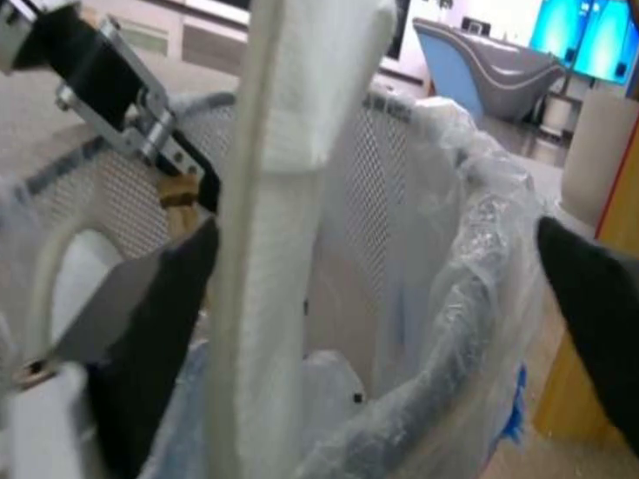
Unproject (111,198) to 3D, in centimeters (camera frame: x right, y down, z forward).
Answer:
(-12.3, -1.8, 25.8)

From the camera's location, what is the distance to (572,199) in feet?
5.478

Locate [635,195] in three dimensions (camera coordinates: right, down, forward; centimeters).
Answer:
(48.4, -5.1, 60.9)

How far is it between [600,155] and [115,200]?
1.779 m

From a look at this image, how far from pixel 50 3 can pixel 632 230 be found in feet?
2.481

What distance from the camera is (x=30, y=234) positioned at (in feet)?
0.720

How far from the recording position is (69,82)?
0.731 feet

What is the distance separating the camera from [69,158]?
0.778ft

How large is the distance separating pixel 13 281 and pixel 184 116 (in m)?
0.111

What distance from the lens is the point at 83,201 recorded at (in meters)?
0.245

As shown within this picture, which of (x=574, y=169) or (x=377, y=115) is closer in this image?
(x=377, y=115)

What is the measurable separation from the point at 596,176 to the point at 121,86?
5.873 ft

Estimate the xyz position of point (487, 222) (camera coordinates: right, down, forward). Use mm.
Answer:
(69, -6, 170)

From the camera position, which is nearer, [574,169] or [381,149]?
[381,149]

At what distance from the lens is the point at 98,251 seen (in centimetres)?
24.9

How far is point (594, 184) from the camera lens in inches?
62.07

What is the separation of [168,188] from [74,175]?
0.049 m

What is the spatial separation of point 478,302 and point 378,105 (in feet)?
0.457

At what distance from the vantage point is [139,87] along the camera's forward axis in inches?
9.31

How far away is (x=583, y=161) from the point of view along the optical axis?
5.260ft
